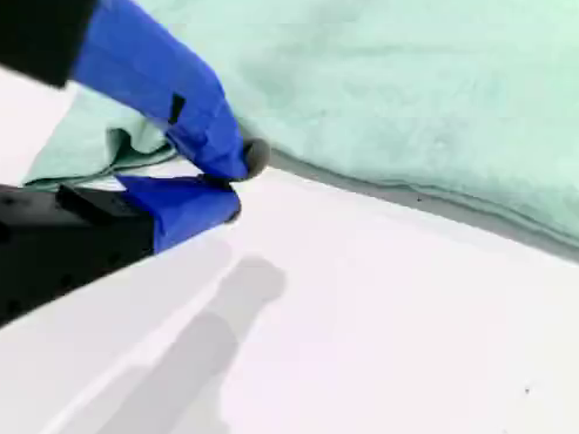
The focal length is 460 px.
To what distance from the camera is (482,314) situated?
71 mm

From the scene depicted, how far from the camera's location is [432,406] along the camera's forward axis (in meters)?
0.07

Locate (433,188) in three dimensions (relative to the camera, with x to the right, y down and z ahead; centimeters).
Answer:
(2.7, -0.5, 8.8)

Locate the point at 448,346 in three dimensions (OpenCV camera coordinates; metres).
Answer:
(0.024, 0.020, 0.070)

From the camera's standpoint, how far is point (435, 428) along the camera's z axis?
0.06m

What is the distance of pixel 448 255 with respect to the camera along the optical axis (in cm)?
8.1

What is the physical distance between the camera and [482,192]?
0.08 metres

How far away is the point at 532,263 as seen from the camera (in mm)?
74

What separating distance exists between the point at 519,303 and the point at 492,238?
0.01 meters

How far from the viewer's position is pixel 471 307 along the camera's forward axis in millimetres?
73

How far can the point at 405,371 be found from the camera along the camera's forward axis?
0.07 m

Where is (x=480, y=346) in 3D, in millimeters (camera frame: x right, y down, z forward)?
(28, 19, 68)

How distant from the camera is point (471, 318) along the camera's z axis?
0.07 metres
